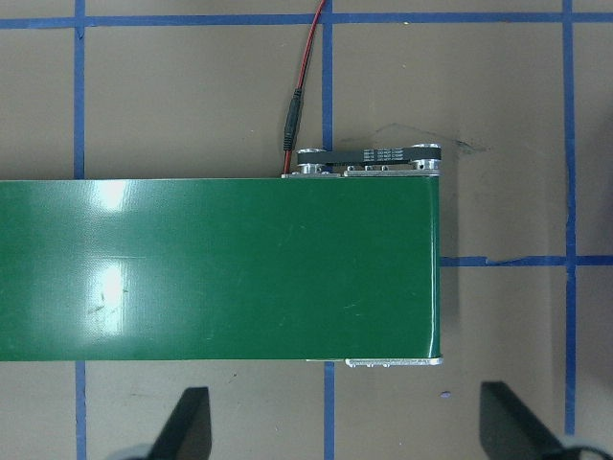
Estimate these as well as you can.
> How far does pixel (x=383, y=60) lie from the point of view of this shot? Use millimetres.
432 millimetres
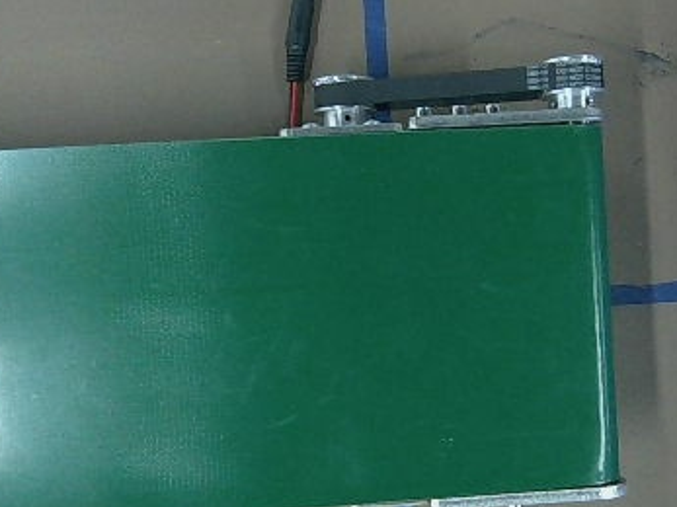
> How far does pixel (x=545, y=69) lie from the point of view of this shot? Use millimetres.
366 millimetres
